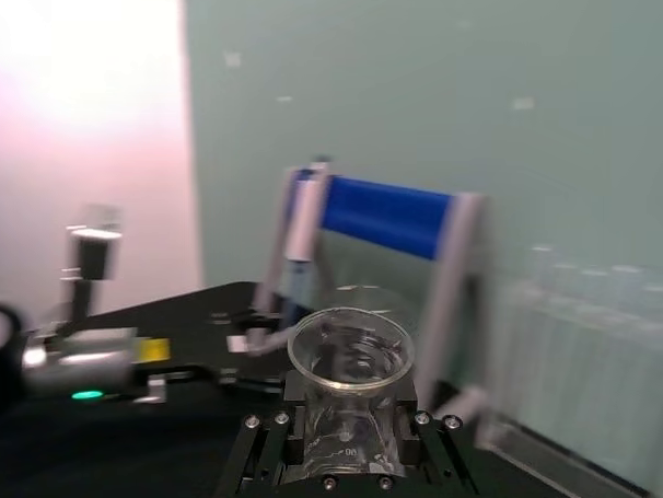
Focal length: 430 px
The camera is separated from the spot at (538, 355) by 0.468 m.
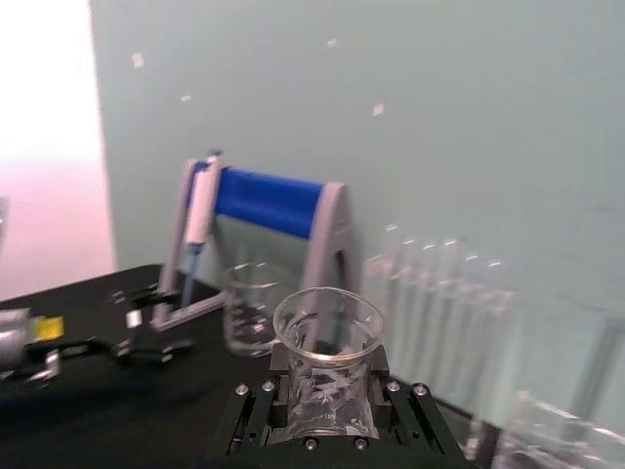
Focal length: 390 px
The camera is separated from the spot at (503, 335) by 0.431 m.
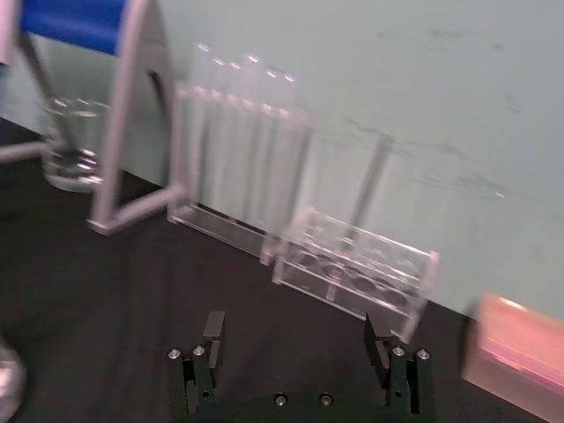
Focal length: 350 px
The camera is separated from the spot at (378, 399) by 0.288 m.
